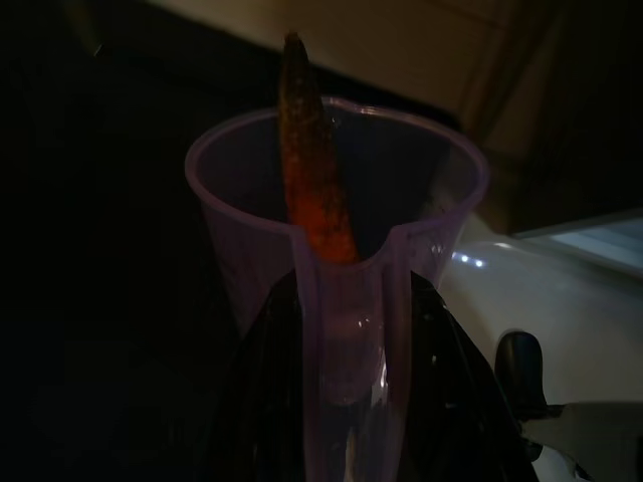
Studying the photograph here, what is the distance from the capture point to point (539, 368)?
24.47 inches

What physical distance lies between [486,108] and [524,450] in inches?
25.25

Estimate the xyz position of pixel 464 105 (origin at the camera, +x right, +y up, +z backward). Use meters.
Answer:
(0.208, 0.199, -0.614)

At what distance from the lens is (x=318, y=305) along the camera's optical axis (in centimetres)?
8.3

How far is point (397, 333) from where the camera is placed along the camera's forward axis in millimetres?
82

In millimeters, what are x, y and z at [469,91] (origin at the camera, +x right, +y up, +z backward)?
(217, 222, -618)

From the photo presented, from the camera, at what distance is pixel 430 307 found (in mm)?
81

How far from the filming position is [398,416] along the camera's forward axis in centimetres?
8.0

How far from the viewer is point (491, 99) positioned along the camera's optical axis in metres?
0.621

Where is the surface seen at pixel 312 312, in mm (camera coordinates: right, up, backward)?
(-3, -15, -81)

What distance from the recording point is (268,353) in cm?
7.1

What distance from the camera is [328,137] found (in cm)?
14.5

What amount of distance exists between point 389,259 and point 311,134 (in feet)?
0.229

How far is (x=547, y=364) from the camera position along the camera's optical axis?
673 mm
